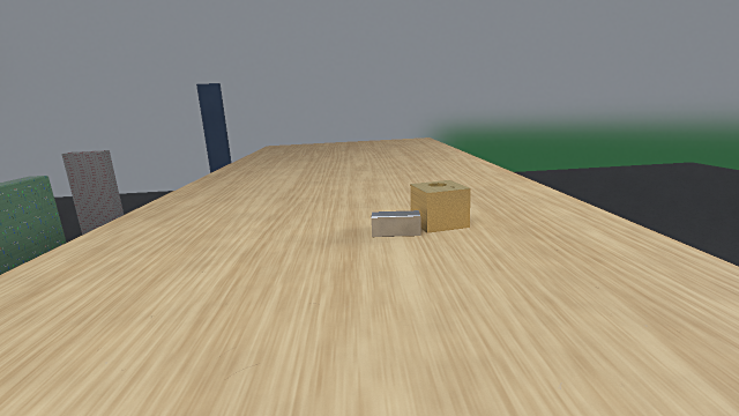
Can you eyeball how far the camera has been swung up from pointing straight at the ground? Approximately 75°.
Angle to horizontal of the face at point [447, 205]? Approximately 90°.
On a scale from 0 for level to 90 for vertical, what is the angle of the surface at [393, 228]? Approximately 90°.
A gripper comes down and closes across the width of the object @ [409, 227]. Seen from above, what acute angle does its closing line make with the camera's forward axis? Approximately 3°.
